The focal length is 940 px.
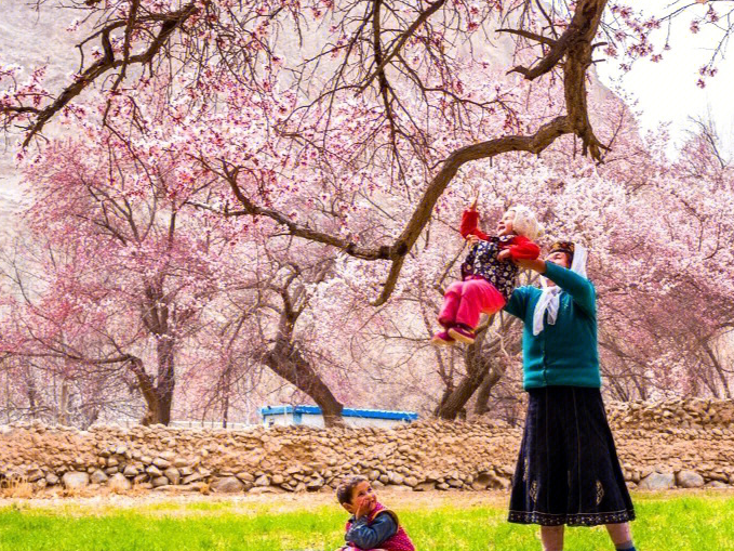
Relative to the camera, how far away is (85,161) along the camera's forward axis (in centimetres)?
2128

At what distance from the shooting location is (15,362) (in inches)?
953

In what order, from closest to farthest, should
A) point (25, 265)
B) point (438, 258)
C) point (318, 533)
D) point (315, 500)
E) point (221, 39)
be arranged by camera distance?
point (221, 39)
point (318, 533)
point (315, 500)
point (438, 258)
point (25, 265)

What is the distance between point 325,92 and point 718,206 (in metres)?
16.0

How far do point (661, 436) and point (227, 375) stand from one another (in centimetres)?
857

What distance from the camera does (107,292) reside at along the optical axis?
66.7ft

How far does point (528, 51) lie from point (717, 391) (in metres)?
13.3

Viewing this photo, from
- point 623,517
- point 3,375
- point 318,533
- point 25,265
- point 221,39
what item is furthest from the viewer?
point 25,265

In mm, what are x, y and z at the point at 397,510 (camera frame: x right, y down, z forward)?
(378, 2922, 11605)

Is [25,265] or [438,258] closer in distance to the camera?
[438,258]

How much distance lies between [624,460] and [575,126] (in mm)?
12434

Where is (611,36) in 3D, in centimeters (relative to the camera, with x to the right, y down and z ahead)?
(197, -193, 751)

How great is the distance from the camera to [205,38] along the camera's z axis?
6.97 m

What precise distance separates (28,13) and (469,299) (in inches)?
1958

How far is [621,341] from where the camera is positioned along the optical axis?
73.2ft

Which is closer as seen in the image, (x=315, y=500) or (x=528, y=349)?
(x=528, y=349)

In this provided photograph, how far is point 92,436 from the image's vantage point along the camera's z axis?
16.3m

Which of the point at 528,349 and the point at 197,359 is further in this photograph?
the point at 197,359

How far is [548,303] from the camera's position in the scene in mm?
4812

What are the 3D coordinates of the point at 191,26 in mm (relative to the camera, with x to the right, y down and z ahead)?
(-1323, -1881, 7163)

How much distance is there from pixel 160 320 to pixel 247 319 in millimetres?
2213

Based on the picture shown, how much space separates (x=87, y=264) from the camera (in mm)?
21135

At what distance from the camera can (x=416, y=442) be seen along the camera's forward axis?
17.0 metres
